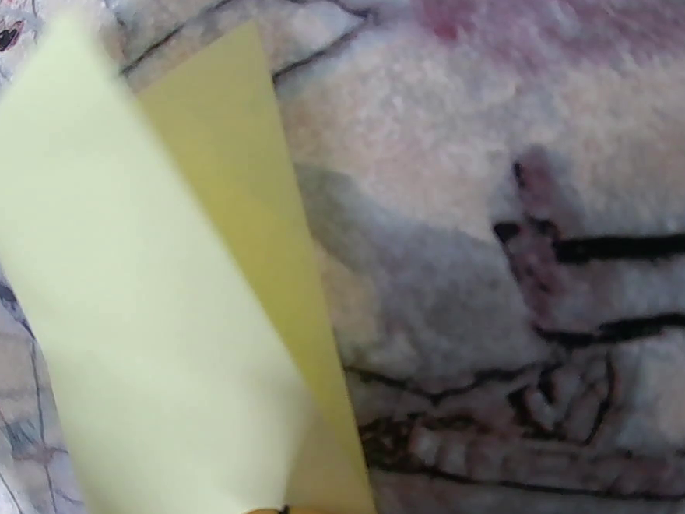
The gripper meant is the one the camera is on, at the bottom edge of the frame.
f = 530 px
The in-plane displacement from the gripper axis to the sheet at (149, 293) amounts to 3.3 cm to the left and 2.1 cm up.
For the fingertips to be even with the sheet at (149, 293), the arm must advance 3.6 cm.
